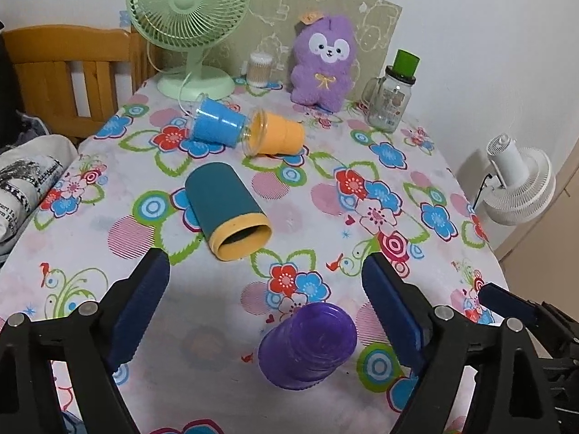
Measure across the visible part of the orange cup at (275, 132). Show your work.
Actual span ≈ 5.9 cm
Endpoints: (270, 154), (280, 116)
Span in pixels = √((280 - 270)² + (154 - 116)²) = 39 px
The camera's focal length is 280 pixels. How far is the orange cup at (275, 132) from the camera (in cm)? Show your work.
Distance = focal length × actual span / span in pixels = 280 × 5.9 / 39 = 42.4 cm
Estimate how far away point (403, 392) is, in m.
0.193
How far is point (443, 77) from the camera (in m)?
0.628
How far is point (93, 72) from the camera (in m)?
0.632
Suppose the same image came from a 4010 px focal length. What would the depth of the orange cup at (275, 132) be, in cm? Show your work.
Distance = focal length × actual span / span in pixels = 4010 × 5.9 / 39 = 606.6 cm
